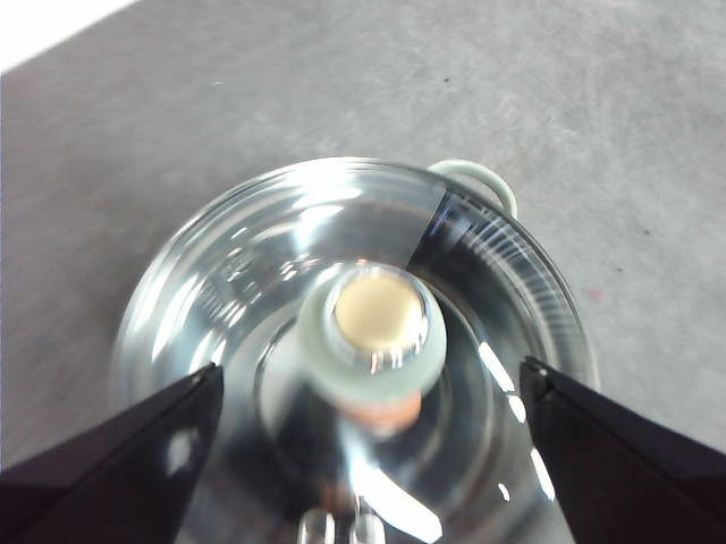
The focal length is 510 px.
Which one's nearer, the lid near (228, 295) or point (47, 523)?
point (47, 523)
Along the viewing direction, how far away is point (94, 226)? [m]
0.425
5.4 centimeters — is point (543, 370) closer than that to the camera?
No
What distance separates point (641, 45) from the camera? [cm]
57.5
